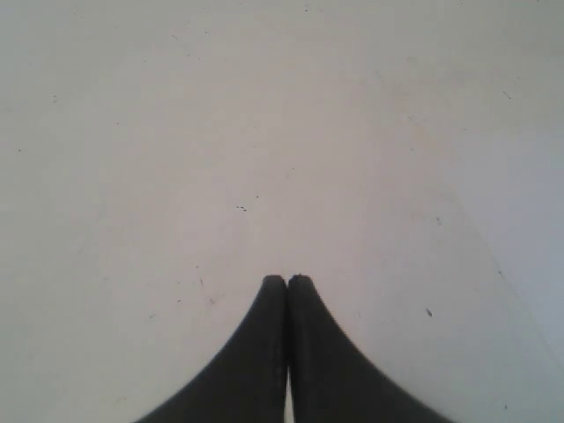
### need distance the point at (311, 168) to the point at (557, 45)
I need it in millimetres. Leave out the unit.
367

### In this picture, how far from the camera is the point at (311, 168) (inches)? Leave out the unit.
13.6

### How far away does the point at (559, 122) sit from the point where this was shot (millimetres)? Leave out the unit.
387

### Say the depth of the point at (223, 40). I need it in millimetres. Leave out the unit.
525

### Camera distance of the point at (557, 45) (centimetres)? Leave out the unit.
50.5

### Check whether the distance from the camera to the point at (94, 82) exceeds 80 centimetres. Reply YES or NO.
NO.

